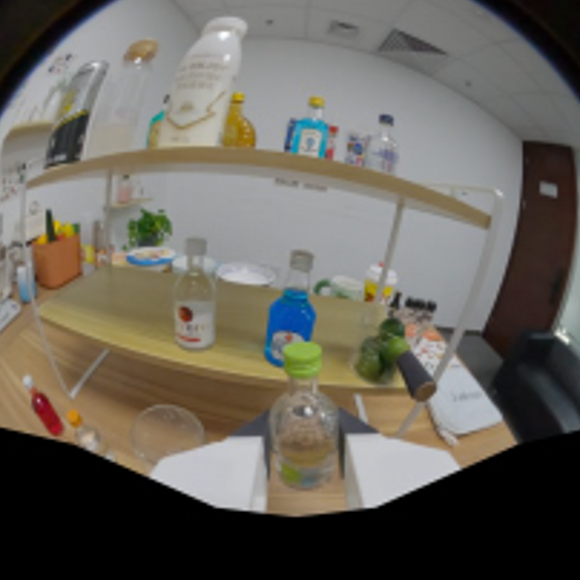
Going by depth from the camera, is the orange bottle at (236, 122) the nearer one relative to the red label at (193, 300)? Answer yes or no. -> No.
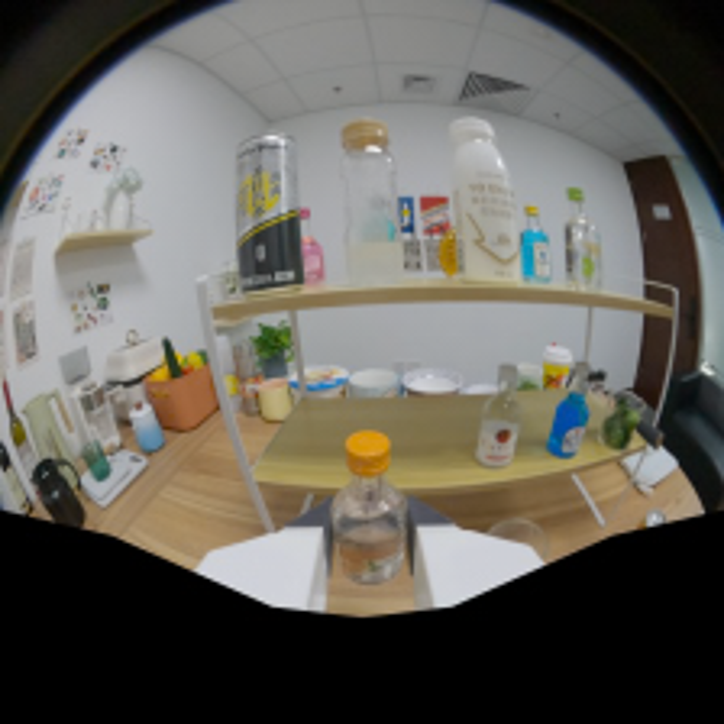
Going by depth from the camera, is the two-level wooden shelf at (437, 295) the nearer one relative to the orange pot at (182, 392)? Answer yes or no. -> Yes.
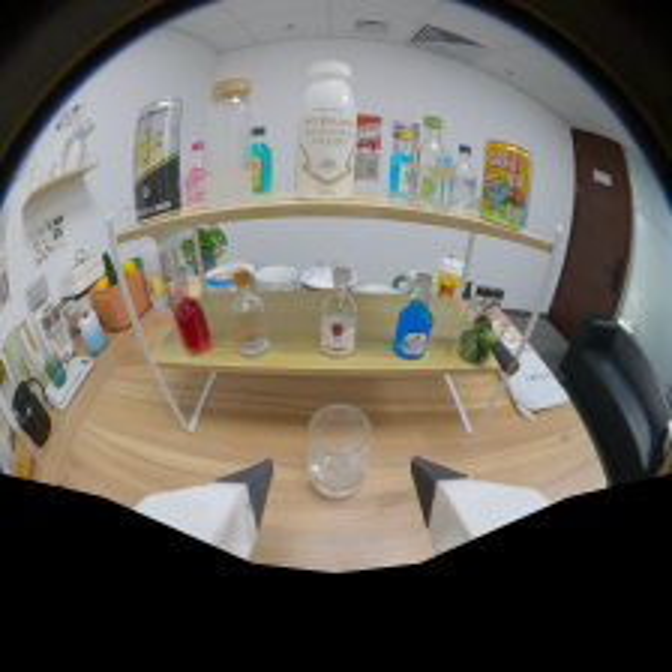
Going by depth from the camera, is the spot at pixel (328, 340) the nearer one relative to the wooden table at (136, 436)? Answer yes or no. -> Yes.
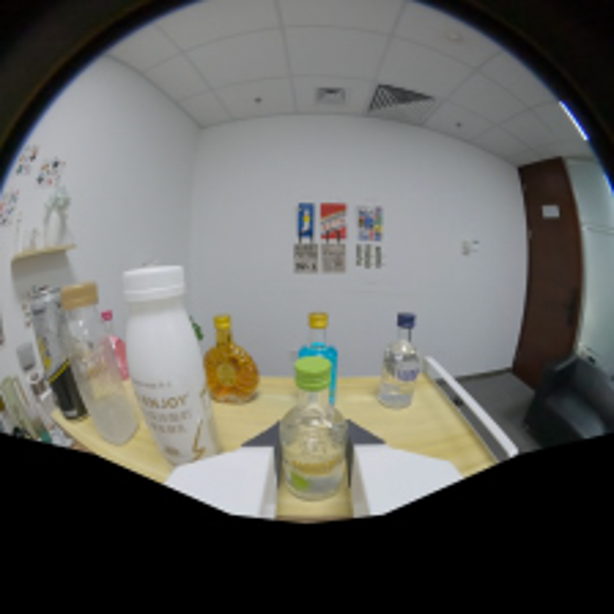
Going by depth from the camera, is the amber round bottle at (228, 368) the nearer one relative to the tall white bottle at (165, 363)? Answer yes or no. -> No.
